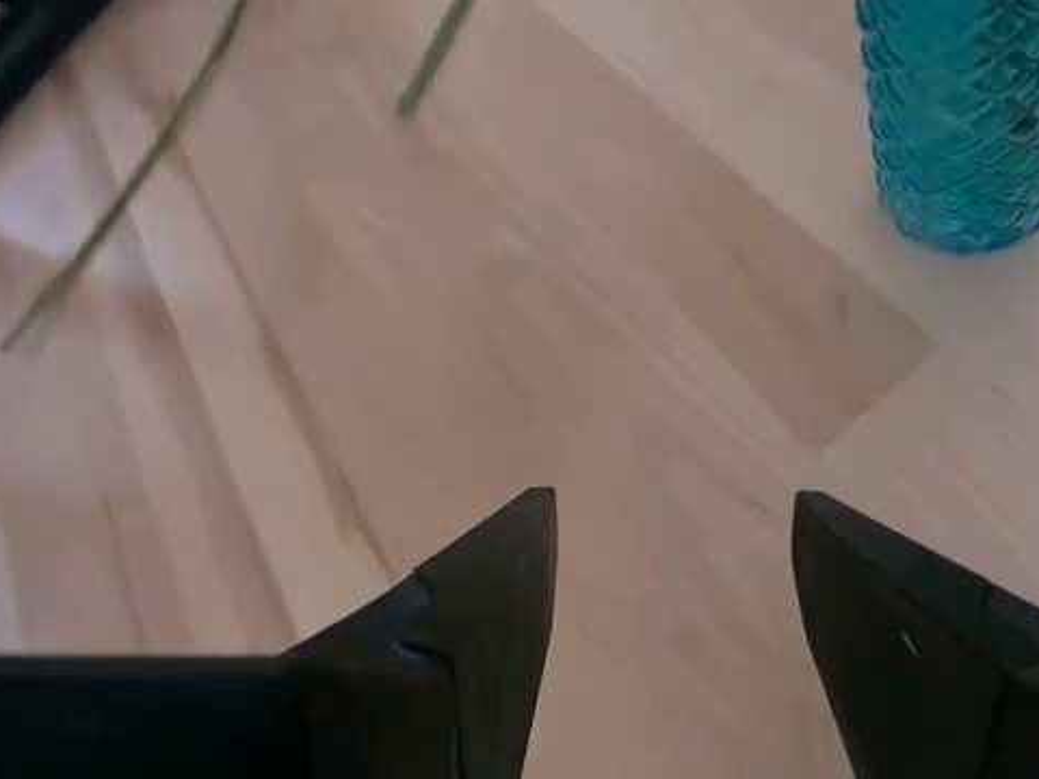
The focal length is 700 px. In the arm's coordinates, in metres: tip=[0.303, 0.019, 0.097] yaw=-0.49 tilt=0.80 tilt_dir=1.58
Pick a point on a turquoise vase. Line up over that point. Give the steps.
Turquoise vase: at (992, 113)
Going straight down, the gripper lands at: (811, 564)
Gap right in the picture ≈ 0.059 m
Gap up in the picture ≈ 0.091 m
Picture right, in the arm's axes = (cos(yaw), sin(yaw)) = (cos(-0.49), sin(-0.49)) = (0.882, -0.471)
Picture up, in the arm's axes = (-sin(yaw), cos(yaw)) = (0.471, 0.882)
Move = gap right × picture right + gap up × picture up = 0.059 × (0.882, -0.471) + 0.091 × (0.471, 0.882) = (0.095, 0.052) m
Target = tip + move = (0.303, 0.019) + (0.095, 0.052) = (0.398, 0.071) m
Distance to move = √(0.095² + 0.052²) = 0.108 m
Lined up already (within 0.02 m)? 0.108 ≥ 0.02, so no
